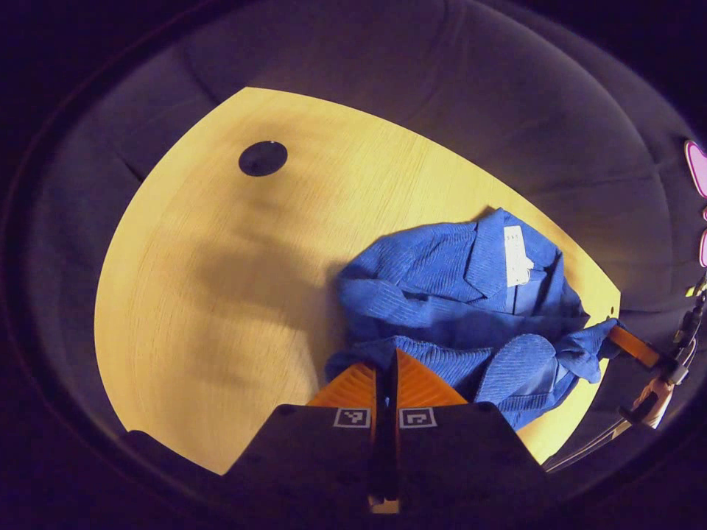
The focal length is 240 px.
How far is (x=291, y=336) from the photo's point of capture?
0.240 meters

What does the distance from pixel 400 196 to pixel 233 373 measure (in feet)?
1.045

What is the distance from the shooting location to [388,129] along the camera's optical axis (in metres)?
0.287

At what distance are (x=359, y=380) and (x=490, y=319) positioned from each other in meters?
0.225

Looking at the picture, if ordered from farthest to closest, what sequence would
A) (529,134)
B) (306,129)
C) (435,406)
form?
(306,129) > (529,134) > (435,406)

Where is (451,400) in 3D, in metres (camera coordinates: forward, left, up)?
(0.078, -0.039, -0.065)

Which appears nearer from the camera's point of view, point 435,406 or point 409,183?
point 435,406

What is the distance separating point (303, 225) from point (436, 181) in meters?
0.193

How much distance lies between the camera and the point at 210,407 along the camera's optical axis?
206mm

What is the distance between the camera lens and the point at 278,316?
0.795ft

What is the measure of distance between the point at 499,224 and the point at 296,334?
1.027ft

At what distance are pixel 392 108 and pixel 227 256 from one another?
10.73 inches

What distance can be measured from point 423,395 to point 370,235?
0.217 meters

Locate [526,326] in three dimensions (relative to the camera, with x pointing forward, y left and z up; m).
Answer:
(0.252, -0.239, -0.097)

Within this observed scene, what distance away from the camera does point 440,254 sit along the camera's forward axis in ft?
0.876

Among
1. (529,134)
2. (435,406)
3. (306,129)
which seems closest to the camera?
(435,406)

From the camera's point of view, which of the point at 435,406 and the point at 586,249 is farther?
the point at 586,249

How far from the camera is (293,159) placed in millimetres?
272

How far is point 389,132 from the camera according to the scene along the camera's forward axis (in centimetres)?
28.7

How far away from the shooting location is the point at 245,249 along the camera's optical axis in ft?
0.828

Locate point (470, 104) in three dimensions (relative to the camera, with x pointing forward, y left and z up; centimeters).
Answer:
(16.7, -11.2, 19.2)

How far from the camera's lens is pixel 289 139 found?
0.892ft
